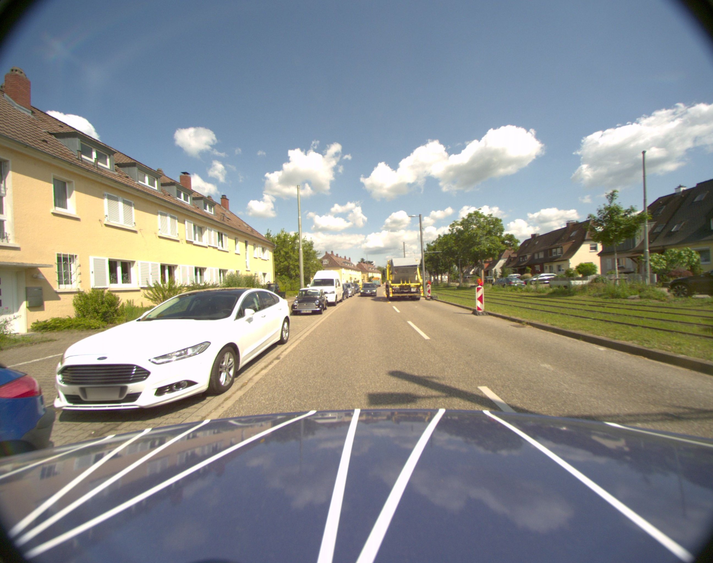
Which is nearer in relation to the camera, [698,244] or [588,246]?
[698,244]

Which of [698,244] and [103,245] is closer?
[103,245]

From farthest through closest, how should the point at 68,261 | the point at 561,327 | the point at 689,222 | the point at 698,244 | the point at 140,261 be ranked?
the point at 689,222 → the point at 698,244 → the point at 140,261 → the point at 68,261 → the point at 561,327

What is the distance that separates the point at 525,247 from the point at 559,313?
2080 inches

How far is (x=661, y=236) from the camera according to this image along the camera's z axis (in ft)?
83.2

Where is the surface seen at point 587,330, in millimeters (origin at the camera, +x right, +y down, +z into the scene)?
(6319, 1283, 6894)

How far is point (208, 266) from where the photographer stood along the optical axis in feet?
58.9

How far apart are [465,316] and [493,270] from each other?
62.8 meters

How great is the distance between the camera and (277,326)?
19.1ft

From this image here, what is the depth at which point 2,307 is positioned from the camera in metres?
8.00

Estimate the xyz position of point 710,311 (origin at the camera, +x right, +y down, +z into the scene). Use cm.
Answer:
(1338, 102, 951)

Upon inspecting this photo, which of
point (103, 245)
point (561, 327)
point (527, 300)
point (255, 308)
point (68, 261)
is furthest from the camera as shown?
point (527, 300)

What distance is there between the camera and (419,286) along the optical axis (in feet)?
58.4

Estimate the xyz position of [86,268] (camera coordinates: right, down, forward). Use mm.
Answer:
(-11060, -626, 10209)

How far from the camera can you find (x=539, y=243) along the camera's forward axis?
163 ft

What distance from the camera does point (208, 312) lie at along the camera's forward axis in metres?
5.17

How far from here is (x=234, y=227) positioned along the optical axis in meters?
22.3

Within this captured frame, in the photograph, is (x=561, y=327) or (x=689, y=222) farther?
(x=689, y=222)

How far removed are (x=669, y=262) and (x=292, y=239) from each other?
37.5 metres

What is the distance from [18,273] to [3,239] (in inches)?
43.3

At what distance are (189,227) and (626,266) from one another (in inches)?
1685

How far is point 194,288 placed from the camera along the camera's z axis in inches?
610

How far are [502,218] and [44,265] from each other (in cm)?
4040
